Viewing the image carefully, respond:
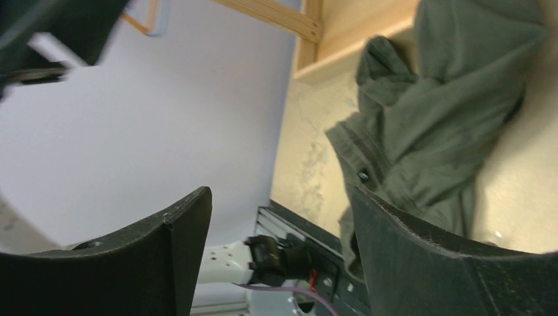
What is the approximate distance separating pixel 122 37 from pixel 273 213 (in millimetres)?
573

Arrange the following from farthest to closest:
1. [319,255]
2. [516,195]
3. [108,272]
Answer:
[319,255] → [516,195] → [108,272]

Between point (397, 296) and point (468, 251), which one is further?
point (397, 296)

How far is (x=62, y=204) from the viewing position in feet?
2.11

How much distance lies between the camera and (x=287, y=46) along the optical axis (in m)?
0.84

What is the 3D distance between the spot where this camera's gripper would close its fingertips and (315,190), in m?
0.49

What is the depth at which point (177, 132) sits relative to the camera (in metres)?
0.74

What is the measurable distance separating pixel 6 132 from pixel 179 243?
2.394ft

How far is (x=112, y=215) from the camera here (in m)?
0.69

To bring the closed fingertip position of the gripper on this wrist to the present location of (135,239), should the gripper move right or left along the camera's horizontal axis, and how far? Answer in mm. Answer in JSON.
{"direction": "left", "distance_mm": 39}

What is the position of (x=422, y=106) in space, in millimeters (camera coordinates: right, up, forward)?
(155, 62, 317)

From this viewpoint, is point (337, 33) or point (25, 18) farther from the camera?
point (337, 33)

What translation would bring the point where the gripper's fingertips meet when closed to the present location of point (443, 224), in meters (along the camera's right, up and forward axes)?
(0.187, -0.057, 0.180)

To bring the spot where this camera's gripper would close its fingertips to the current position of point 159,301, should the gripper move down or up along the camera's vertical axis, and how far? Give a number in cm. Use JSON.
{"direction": "down", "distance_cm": 2.7}

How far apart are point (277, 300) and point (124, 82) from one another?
645mm

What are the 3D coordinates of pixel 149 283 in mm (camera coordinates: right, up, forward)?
(-38, -34, 80)

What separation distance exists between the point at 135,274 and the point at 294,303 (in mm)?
631

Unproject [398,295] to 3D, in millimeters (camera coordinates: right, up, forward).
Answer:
(35, -41, 88)

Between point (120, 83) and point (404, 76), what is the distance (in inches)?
24.38

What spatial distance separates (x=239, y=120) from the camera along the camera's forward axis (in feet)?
2.65

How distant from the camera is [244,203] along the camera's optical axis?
2.767ft

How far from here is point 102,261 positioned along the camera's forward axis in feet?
0.20

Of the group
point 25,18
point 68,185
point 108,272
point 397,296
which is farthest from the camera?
point 68,185

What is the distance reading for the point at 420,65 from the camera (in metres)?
0.36

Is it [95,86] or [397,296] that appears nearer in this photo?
[397,296]

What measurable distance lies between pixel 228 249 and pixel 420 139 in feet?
1.19

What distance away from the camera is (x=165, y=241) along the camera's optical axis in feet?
0.30
